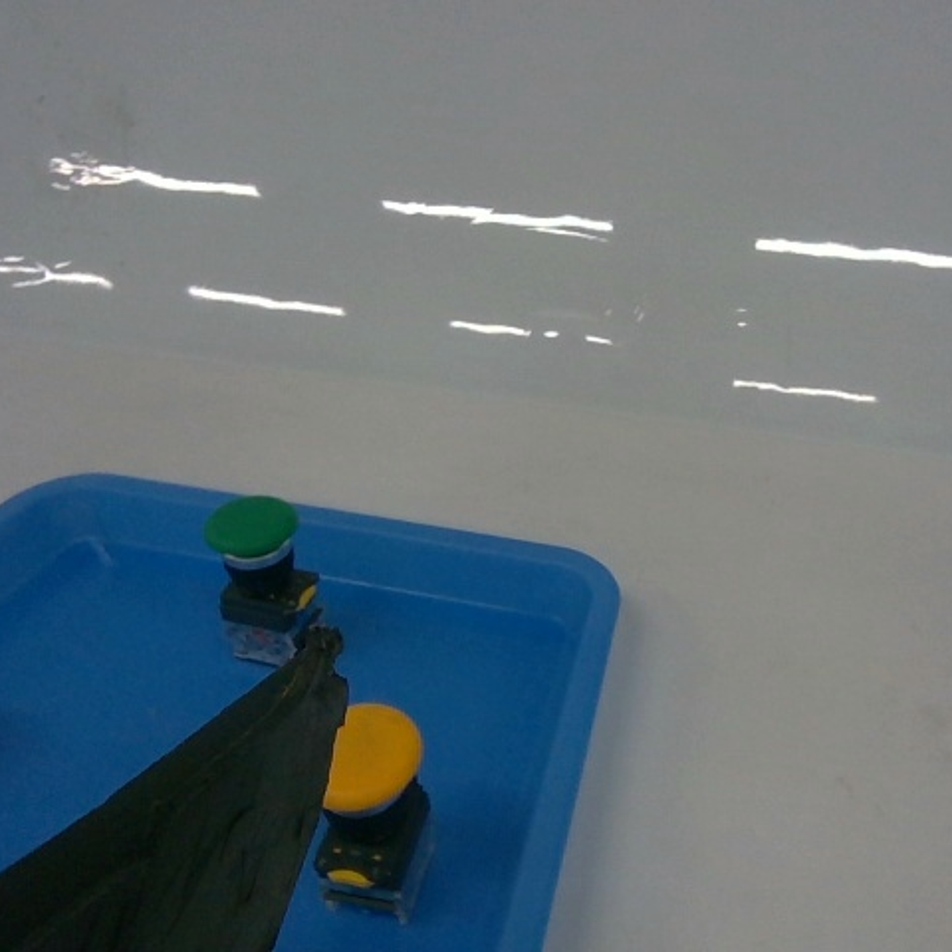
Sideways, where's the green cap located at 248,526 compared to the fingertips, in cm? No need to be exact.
left: 16
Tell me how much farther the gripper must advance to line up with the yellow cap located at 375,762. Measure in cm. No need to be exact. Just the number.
9
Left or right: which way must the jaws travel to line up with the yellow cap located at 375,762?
left
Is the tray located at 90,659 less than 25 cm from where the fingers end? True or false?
false
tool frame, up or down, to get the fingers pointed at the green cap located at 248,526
down
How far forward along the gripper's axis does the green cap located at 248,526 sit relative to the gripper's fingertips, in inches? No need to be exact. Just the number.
8
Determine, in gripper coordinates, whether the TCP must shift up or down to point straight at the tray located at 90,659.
down
